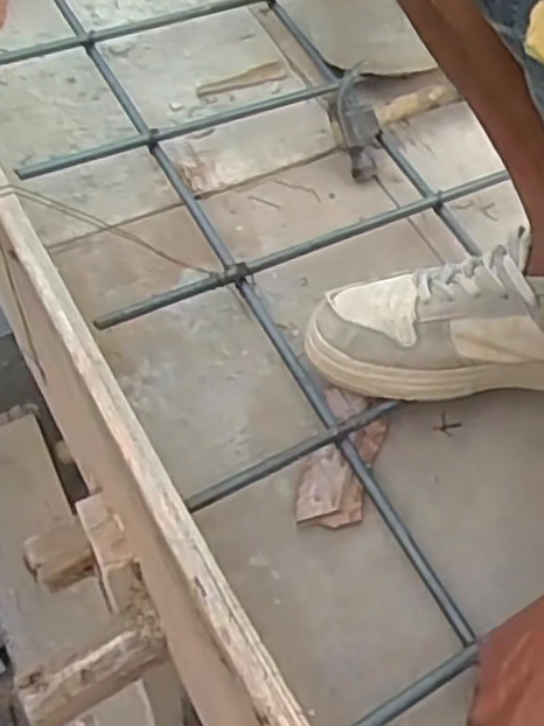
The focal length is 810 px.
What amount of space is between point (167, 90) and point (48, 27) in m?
0.16

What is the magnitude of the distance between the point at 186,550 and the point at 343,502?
212mm

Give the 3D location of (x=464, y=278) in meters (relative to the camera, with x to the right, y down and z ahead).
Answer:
(0.133, -0.059, 0.547)

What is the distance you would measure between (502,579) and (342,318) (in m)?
0.21

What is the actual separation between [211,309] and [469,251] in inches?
9.16

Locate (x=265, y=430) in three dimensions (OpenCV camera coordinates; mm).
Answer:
(-3, 48, 603)

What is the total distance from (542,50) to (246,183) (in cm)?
48.1

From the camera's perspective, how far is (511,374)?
564 mm

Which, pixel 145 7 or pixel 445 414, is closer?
pixel 445 414

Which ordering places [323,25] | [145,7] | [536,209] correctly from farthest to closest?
[145,7]
[323,25]
[536,209]

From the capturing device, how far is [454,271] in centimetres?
56.1

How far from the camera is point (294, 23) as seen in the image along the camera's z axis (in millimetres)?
821

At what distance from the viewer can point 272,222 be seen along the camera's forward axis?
0.71 m

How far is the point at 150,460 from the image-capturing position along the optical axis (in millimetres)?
395

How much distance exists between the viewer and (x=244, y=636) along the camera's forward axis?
351 millimetres

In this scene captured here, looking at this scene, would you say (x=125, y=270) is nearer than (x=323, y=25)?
Yes

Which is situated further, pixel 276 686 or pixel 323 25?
pixel 323 25

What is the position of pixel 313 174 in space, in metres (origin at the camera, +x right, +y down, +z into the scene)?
(0.039, -0.175, 0.740)

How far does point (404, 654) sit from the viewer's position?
0.53 metres

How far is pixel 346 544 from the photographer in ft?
1.84

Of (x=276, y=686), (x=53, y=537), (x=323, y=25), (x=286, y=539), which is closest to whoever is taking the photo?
(x=276, y=686)

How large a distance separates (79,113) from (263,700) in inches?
23.31

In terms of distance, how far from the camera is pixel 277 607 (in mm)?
546
